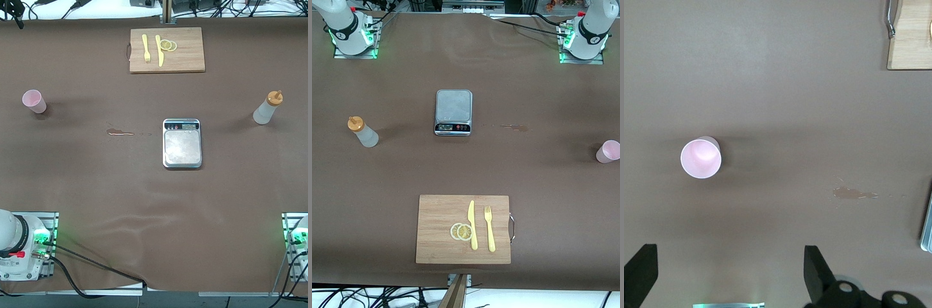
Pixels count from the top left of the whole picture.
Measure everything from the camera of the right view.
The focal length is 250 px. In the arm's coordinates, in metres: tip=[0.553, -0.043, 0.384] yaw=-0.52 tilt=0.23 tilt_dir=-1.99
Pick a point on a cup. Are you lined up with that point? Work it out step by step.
Cup: at (701, 159)
Where the gripper would land: (738, 129)
Gap right in the picture: about -0.080 m
Gap up in the picture: about -0.061 m
Picture right, in the arm's axes = (cos(yaw), sin(yaw)) = (cos(-0.52), sin(-0.52)) = (0.868, -0.497)
Picture up, in the arm's axes = (-sin(yaw), cos(yaw)) = (0.497, 0.868)
Move = gap right * picture right + gap up * picture up = -0.080 * (0.868, -0.497) + (-0.061) * (0.497, 0.868) = (-0.100, -0.013) m
New position = tip + move = (0.553, -0.043) + (-0.100, -0.013) = (0.453, -0.056) m
Length of the move = sqrt((-0.100)^2 + (-0.013)^2) = 0.101 m
Lined up (within 0.02 m)? 0.101 >= 0.02, so no
